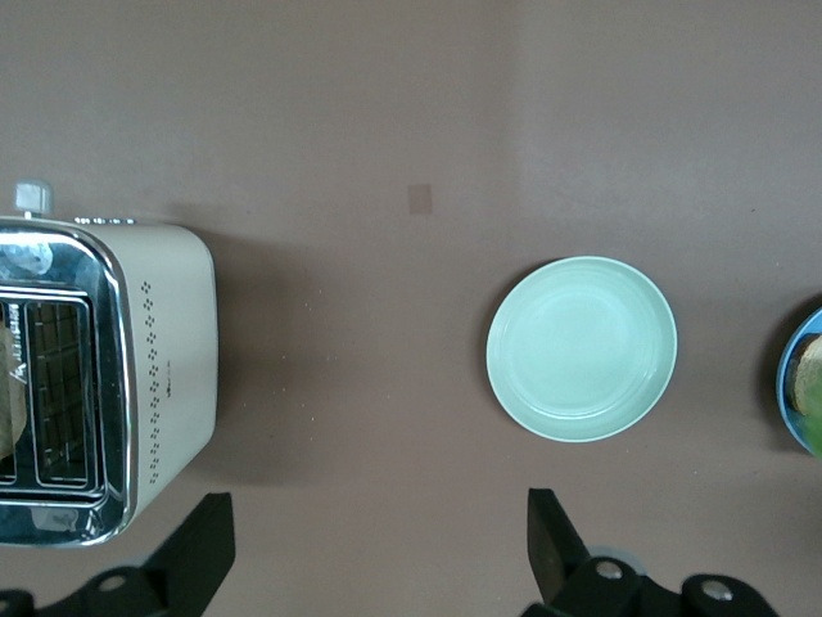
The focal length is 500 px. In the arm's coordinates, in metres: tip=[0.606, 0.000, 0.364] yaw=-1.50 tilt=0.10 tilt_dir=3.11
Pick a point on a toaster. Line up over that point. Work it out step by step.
Toaster: pixel (109, 302)
Spot straight below the gripper: (408, 308)
Offset right in the picture ≈ -0.204 m
Offset up in the picture ≈ 0.040 m
Picture right, in the arm's axes = (cos(yaw), sin(yaw)) = (cos(-1.50), sin(-1.50)) = (0.071, -0.997)
Picture up, in the arm's axes = (-sin(yaw), cos(yaw)) = (0.997, 0.071)
Move = offset right × picture right + offset up × picture up = -0.204 × (0.071, -0.997) + 0.040 × (0.997, 0.071) = (0.025, 0.206) m
Target = tip + move = (0.606, 0.000) + (0.025, 0.206) = (0.631, 0.206) m
Length of the move = √(0.025² + 0.206²) = 0.208 m
Lined up already (within 0.02 m)? 0.208 ≥ 0.02, so no
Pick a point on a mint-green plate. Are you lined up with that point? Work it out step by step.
Mint-green plate: pixel (581, 354)
Spot straight below the gripper: (408, 308)
Offset right in the picture ≈ 0.185 m
Offset up in the picture ≈ -0.053 m
Picture right, in the arm's axes = (cos(yaw), sin(yaw)) = (cos(-1.50), sin(-1.50)) = (0.071, -0.997)
Picture up, in the arm's axes = (-sin(yaw), cos(yaw)) = (0.997, 0.071)
Move = offset right × picture right + offset up × picture up = 0.185 × (0.071, -0.997) + (-0.053) × (0.997, 0.071) = (-0.040, -0.188) m
Target = tip + move = (0.606, 0.000) + (-0.040, -0.188) = (0.566, -0.188) m
Length of the move = √((-0.040)² + (-0.188)²) = 0.192 m
Lined up (within 0.02 m)? 0.192 ≥ 0.02, so no
